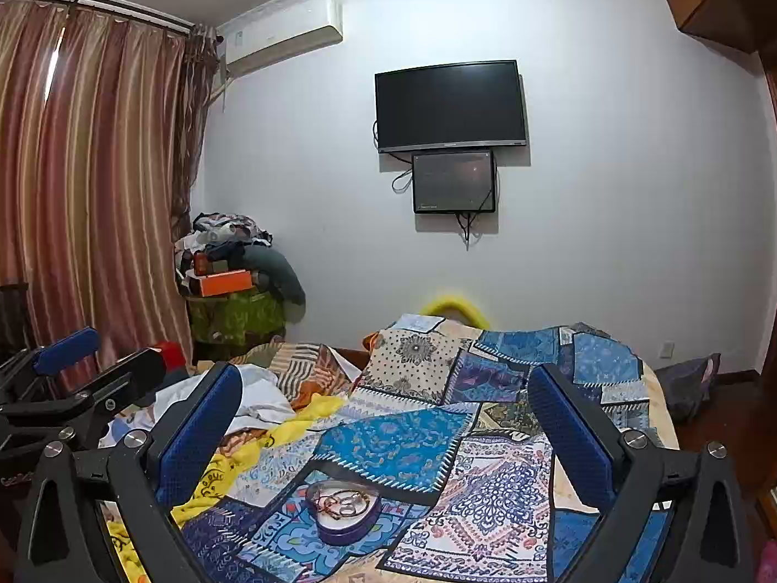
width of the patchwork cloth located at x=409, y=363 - 22 cm.
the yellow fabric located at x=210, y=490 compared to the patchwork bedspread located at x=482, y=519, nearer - The patchwork bedspread.
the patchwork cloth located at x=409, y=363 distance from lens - 86 cm.
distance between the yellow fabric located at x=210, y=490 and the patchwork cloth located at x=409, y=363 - 57 cm.
